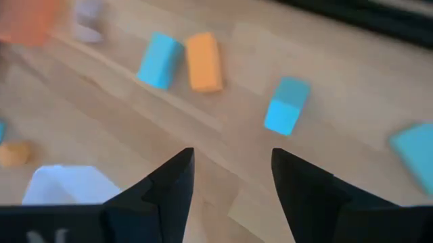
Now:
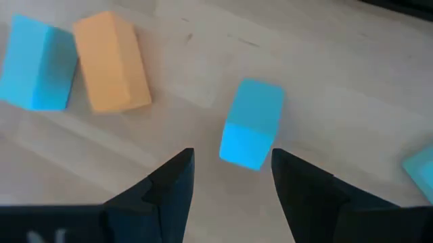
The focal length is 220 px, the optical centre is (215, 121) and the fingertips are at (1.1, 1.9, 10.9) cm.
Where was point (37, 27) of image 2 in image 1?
[167, 40]
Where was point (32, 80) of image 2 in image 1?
[157, 70]
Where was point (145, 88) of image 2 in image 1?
[221, 79]
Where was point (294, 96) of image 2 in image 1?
[317, 89]
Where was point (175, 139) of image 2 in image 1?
[236, 112]
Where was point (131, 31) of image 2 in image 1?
[217, 45]
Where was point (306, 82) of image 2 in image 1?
[325, 80]
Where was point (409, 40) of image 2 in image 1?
[398, 57]
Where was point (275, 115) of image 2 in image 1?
[302, 97]
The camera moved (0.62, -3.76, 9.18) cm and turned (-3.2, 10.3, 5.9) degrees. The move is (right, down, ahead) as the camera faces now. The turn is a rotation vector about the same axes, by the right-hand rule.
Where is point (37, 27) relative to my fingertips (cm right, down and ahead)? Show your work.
In image 1: (167, 40)
Lens distortion: small
Without the rotation = (167, 40) rotated by (3.2, -10.3, -5.9) degrees = (112, 28)
Parallax in x = 112 − 37 = 75 px
Pixels from centre = 112 − 215 = -103 px
Depth = (focal length × move right − pixels from centre × move ahead) ÷ parallax = (220 × 0.62 − (-103) × 9.18) ÷ 75 = (136.4 − (-945.54)) ÷ 75 = 1081.94 ÷ 75 = 14.4 cm
Right of the camera ≈ -11.8 cm
Down from the camera ≈ -6.2 cm
Offset = (right, down, depth) − fingertips = (-11.8, -6.2, 14.4) − (1.1, 1.9, 10.9) = (-12.9, -8.1, 3.5) cm
Is that point where the fingertips would close? no
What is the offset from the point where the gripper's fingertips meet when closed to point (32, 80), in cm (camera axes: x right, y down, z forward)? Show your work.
In image 1: (157, 70)
Lens distortion: small
Without the rotation = (157, 70) rotated by (3.2, -10.3, -5.9) degrees = (105, 62)
Parallax in x = 105 − 32 = 73 px
Pixels from centre = 105 − 215 = -110 px
Depth = (focal length × move right − pixels from centre × move ahead) ÷ parallax = (220 × 0.62 − (-110) × 9.18) ÷ 73 = (136.4 − (-1009.8)) ÷ 73 = 1146.2 ÷ 73 = 15.7 cm
Right of the camera ≈ -13.3 cm
Down from the camera ≈ -3.0 cm
Offset = (right, down, depth) − fingertips = (-13.3, -3.0, 15.7) − (1.1, 1.9, 10.9) = (-14.4, -4.9, 4.8) cm
Is that point where the fingertips would close? no
